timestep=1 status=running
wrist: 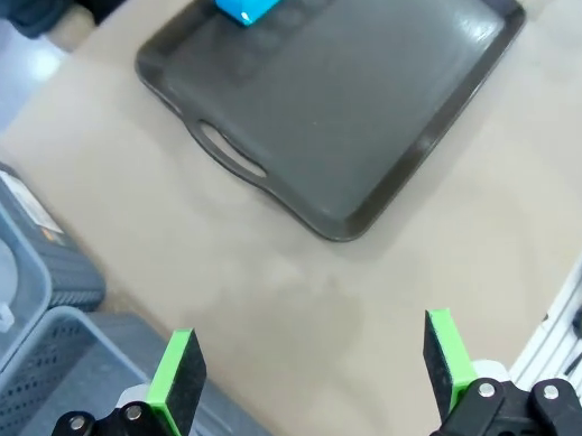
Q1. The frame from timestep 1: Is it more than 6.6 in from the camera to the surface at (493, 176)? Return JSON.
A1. {"value": true}

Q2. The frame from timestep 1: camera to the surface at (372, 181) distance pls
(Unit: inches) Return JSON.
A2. {"value_in": 15.2}

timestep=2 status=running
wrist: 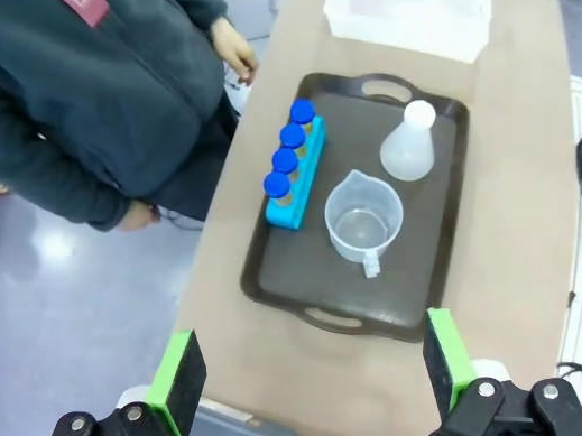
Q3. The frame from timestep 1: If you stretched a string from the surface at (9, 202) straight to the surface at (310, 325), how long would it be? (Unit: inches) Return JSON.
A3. {"value_in": 11.4}

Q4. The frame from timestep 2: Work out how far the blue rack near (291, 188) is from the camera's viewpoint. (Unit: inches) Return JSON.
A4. {"value_in": 22.5}

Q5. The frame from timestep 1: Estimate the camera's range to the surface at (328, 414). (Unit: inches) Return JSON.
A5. {"value_in": 14.1}

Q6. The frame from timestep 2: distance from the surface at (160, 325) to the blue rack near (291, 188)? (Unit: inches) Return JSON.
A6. {"value_in": 47.6}

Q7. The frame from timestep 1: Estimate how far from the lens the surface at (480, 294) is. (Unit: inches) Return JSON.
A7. {"value_in": 14.9}

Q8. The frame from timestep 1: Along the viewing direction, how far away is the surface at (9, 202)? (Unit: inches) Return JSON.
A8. {"value_in": 11.2}

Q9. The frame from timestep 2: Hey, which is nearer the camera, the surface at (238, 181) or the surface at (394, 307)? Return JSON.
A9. {"value": "surface at (394, 307)"}

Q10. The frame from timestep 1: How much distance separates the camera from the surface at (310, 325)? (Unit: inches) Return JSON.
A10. {"value_in": 14.5}

